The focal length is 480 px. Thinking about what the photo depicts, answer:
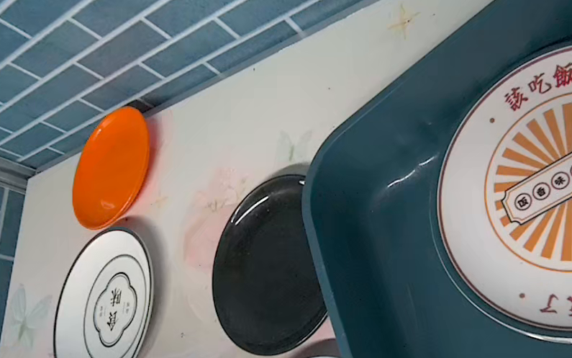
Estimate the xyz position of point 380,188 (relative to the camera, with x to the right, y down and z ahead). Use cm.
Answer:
(7.8, 0.9, 38.5)

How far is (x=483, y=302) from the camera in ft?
0.931

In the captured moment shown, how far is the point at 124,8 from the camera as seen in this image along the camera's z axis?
559 mm

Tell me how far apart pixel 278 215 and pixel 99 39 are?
302 millimetres

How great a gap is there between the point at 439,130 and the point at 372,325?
0.146 meters

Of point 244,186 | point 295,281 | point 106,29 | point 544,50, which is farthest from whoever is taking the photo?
point 106,29

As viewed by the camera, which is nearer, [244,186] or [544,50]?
[544,50]

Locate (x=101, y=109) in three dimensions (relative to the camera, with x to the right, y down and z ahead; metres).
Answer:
(-0.242, -0.081, 0.724)

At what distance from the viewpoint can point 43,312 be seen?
692 millimetres

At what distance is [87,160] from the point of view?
0.699 m

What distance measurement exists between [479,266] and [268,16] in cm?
36.0

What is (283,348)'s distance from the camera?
15.36 inches

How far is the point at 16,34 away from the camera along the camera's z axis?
1.991 feet

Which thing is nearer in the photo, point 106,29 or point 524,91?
point 524,91

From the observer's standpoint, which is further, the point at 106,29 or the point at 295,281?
the point at 106,29

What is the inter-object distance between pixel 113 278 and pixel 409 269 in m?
0.389

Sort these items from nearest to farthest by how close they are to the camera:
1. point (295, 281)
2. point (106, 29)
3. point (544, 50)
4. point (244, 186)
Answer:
point (544, 50)
point (295, 281)
point (244, 186)
point (106, 29)

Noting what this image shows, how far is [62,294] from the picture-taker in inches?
24.90

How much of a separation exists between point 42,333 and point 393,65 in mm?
558

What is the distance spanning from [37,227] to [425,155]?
0.624 metres

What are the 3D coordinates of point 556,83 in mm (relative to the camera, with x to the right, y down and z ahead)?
(181, -58, 311)

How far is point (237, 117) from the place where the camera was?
557mm

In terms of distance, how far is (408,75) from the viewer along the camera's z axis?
0.330 m
